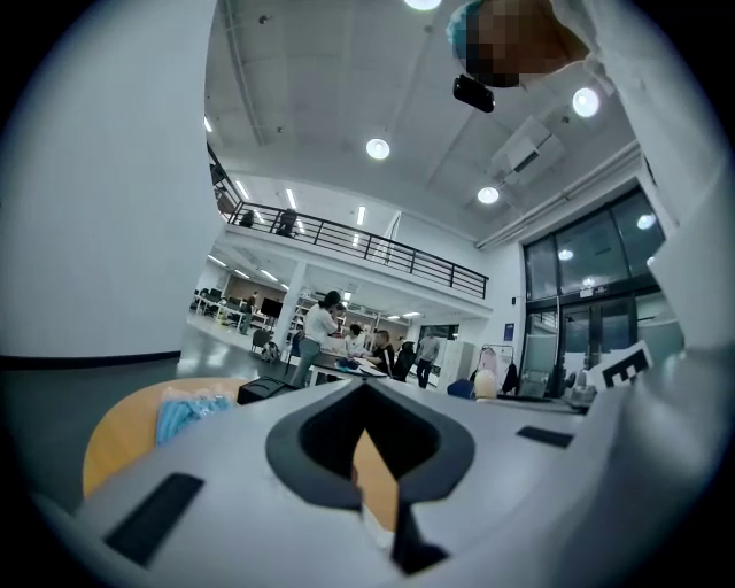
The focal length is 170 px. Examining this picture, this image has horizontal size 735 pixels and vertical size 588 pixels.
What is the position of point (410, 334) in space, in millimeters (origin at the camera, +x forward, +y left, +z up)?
(6161, -1550, -1505)

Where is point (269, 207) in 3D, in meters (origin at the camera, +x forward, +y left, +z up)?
(3.830, 2.542, 2.230)

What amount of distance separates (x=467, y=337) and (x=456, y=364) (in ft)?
3.240

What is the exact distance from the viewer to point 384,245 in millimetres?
4594

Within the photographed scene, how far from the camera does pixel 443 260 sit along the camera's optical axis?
4.573 m

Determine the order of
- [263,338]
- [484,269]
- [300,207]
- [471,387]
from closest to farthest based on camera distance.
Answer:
[471,387], [263,338], [484,269], [300,207]

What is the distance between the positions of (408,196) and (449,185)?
124.7cm

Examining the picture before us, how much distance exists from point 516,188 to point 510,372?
4.535 metres

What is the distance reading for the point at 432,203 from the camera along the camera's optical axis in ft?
14.961

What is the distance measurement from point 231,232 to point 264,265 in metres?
1.364

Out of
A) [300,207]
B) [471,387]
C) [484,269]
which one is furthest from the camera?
[300,207]

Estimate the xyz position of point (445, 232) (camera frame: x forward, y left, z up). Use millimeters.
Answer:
(4950, -2377, 1905)

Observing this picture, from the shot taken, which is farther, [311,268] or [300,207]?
[300,207]

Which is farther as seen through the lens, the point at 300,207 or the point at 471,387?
the point at 300,207

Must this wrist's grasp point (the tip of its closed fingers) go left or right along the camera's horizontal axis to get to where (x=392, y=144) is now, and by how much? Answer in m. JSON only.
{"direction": "right", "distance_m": 0.573}

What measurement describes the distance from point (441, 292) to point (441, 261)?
94.9 centimetres

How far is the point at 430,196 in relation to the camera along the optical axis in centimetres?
450.3

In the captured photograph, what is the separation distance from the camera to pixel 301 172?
12.949 feet

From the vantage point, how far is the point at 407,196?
4.431 meters

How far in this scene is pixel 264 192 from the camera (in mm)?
5076

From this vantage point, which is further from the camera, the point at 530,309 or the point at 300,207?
the point at 300,207

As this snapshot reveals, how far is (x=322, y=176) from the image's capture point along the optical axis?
4045mm

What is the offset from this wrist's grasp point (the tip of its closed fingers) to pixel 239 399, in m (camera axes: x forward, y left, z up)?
(0.374, 0.474, -0.328)

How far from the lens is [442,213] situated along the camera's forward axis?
183.09 inches

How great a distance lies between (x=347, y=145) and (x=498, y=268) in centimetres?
545.6

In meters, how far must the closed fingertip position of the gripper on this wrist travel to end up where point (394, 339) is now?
6.252

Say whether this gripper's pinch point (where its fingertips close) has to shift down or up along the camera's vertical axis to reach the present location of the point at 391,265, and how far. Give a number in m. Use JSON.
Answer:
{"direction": "up", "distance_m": 0.794}
